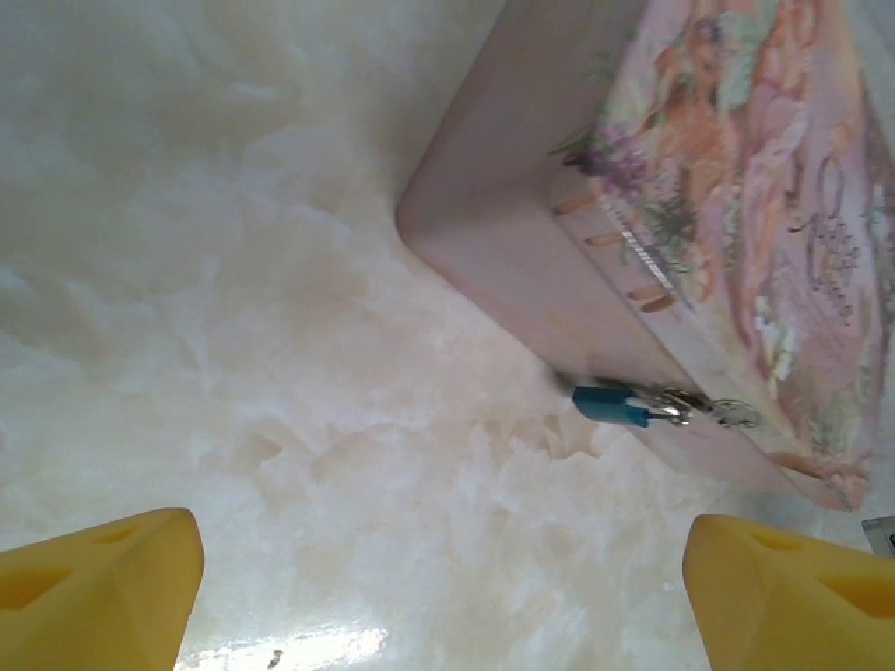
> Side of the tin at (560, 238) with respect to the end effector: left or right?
The tin at (560, 238)? right.
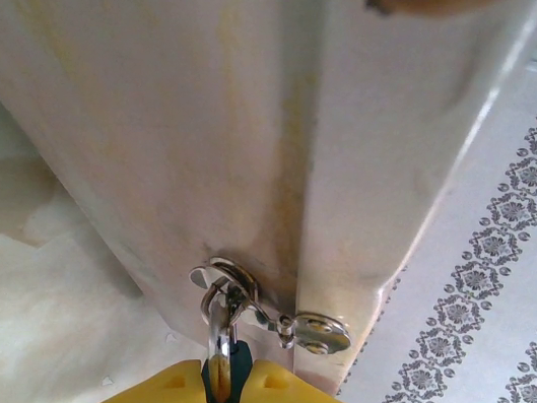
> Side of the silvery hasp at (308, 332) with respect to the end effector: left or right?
The silvery hasp at (308, 332)? right.
